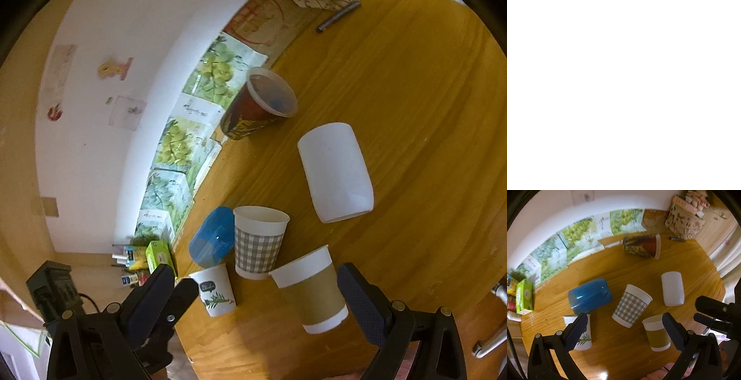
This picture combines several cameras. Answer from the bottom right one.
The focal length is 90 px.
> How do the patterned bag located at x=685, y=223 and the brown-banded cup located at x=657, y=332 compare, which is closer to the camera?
the brown-banded cup
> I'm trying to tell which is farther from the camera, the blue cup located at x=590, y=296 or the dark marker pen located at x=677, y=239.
the dark marker pen
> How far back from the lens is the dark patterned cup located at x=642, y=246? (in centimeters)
24.0 centimeters
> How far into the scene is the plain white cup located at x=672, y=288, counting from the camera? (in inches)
8.2 inches
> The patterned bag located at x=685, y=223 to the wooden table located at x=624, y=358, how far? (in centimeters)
56.7 centimeters
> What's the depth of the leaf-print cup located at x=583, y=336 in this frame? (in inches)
6.5 inches
